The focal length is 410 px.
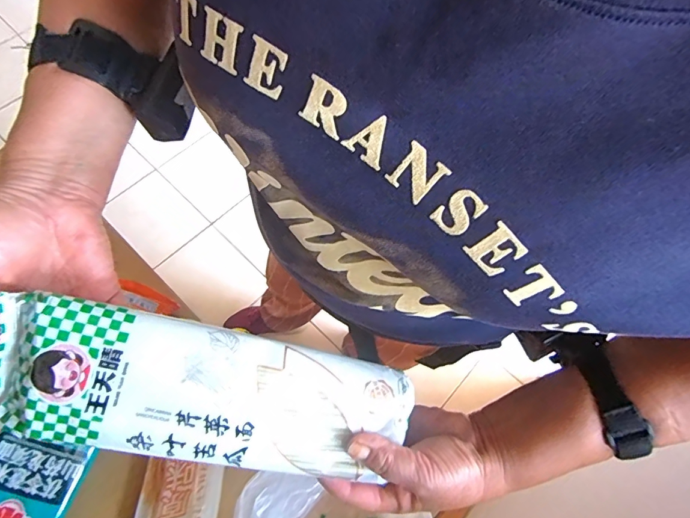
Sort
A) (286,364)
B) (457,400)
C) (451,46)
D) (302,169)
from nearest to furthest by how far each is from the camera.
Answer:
(451,46), (302,169), (286,364), (457,400)

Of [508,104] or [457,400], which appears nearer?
[508,104]

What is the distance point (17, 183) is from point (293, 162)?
20.1 centimetres

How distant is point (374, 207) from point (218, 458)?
19.4 cm

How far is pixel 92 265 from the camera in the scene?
28.1 cm

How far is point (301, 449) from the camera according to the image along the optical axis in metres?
0.269

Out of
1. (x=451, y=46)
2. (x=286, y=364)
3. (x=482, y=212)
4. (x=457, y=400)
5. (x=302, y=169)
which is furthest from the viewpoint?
(x=457, y=400)

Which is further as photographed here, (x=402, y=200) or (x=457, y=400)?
(x=457, y=400)

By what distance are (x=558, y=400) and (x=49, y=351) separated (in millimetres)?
333

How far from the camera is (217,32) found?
166 millimetres

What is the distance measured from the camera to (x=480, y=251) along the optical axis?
16.7 centimetres

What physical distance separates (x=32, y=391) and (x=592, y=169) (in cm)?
29.4

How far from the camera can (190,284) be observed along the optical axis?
1.289 m

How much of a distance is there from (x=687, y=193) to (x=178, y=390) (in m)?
0.261

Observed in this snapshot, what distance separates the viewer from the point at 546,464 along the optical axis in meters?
0.295

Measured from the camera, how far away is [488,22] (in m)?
0.126

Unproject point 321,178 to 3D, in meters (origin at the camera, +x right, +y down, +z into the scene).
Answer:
(-0.010, -0.036, 0.181)

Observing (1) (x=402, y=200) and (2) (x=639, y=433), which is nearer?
(1) (x=402, y=200)

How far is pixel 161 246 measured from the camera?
1272 mm

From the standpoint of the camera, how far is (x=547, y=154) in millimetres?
144

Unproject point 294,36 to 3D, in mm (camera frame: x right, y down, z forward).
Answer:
(-19, -83, 153)

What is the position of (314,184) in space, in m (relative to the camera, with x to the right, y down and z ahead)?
(-0.014, -0.033, 0.184)
